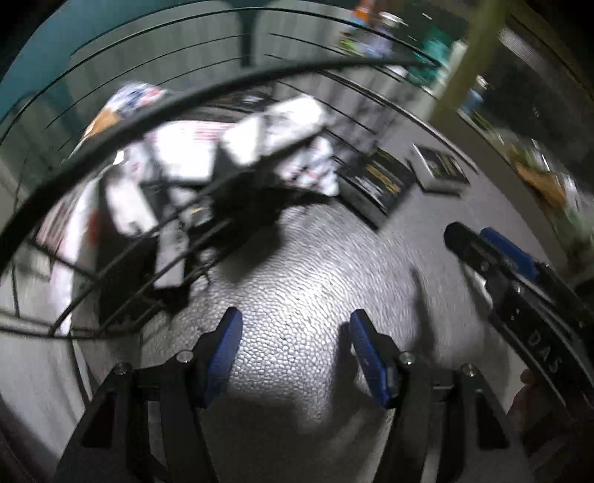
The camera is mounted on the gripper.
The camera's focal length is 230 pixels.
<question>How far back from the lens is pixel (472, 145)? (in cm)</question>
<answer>51.5 cm</answer>
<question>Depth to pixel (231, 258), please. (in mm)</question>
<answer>126 mm</answer>
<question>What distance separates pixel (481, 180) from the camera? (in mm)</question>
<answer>200 mm</answer>
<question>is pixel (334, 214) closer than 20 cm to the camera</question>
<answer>yes</answer>
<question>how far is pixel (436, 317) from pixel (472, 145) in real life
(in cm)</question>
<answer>72.0 cm</answer>
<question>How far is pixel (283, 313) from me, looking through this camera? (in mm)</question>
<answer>115 mm</answer>
